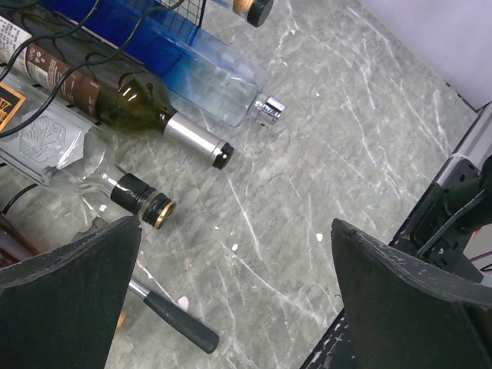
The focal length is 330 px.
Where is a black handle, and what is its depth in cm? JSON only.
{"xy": [180, 319], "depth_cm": 30.8}
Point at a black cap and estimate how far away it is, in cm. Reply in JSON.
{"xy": [254, 15], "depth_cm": 27.9}
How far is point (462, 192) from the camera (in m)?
0.441
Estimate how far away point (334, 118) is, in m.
0.483
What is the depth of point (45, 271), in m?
0.084
